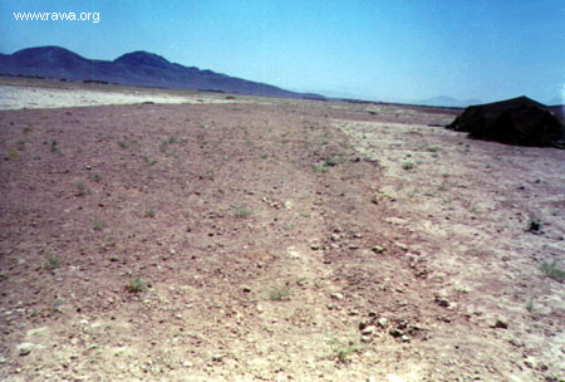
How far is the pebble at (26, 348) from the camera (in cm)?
296.5
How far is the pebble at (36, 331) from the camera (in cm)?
319.8
